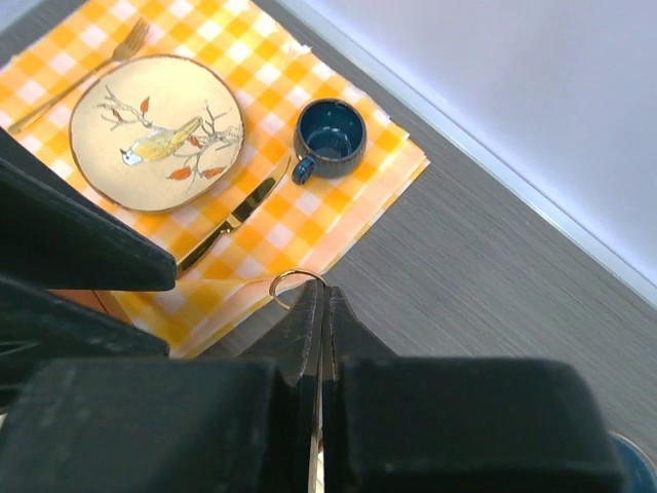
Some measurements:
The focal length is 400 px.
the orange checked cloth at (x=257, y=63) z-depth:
52 centimeters
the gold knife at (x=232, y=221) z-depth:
48 centimeters
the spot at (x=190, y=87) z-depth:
50 centimeters
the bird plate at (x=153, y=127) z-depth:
48 centimeters
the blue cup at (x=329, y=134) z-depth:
50 centimeters
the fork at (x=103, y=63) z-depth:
50 centimeters
